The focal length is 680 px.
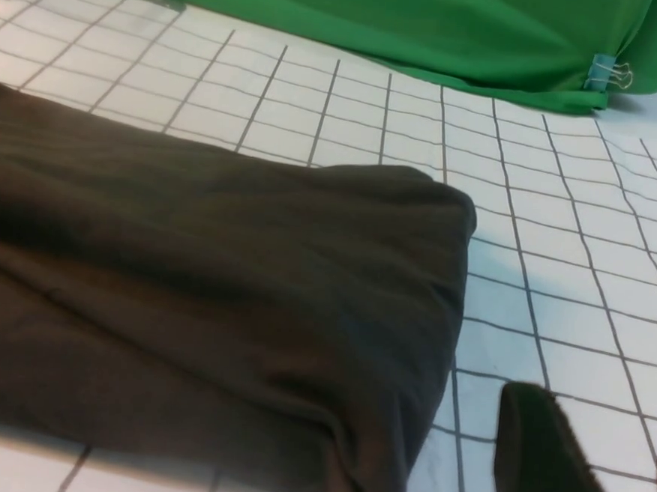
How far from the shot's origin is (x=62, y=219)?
0.260 m

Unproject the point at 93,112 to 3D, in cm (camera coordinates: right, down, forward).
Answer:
(-15.3, -8.7, 45.5)

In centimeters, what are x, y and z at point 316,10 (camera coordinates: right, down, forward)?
(-1.1, -21.4, 62.5)

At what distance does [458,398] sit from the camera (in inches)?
12.25

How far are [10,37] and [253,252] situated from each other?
0.347m

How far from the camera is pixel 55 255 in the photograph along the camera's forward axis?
26.1 cm

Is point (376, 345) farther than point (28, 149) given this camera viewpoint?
No

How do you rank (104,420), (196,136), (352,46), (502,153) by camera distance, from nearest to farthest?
1. (104,420)
2. (196,136)
3. (502,153)
4. (352,46)

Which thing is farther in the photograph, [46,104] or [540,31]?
[540,31]

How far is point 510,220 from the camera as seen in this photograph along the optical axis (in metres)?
0.451

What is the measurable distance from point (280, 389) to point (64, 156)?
181mm

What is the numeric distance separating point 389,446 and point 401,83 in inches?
17.00

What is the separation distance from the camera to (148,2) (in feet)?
2.051

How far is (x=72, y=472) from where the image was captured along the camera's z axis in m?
0.244

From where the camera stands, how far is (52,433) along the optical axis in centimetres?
25.0

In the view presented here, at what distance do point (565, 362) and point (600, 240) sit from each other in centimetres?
13.9

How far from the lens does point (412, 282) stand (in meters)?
0.291

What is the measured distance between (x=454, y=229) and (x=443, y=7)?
0.351 meters

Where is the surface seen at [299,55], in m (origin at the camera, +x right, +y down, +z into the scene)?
(-0.025, -0.168, 0.603)

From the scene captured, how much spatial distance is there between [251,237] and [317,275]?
3.9cm

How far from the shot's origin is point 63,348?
0.809ft

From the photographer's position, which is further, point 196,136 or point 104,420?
point 196,136

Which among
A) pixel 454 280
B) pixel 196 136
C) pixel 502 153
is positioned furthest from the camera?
pixel 502 153
